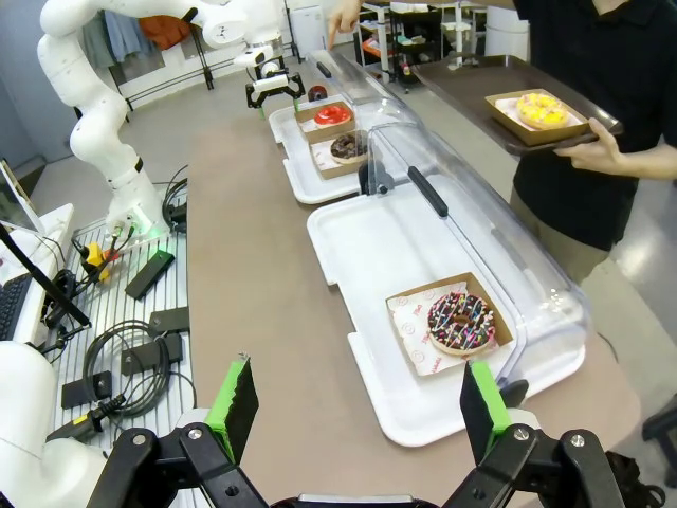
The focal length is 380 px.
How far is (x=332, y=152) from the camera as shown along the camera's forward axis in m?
0.83

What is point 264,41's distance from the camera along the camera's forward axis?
30.40 inches

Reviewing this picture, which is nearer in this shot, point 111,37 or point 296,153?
point 296,153

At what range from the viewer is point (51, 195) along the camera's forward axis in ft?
9.17

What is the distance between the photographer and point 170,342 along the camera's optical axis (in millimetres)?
744

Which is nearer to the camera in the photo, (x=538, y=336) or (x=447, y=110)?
(x=538, y=336)

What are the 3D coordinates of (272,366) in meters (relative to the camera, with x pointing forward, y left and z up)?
(0.535, 0.097, -0.153)

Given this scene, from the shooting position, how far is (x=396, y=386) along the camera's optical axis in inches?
18.85

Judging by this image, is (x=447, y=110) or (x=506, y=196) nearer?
(x=506, y=196)

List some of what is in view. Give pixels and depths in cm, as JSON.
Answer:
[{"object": "purple sprinkled donut", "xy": [461, 321], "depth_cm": 49.3}]

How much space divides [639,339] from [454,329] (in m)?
1.42

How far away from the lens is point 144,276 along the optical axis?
0.89 m

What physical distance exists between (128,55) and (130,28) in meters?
0.49

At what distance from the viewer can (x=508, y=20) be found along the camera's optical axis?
2.58m

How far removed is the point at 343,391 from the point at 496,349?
212 millimetres

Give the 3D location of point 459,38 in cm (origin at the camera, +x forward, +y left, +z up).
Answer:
(287.6, -106.3, 195.8)

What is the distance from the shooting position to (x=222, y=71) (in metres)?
3.80

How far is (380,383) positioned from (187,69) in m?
4.26
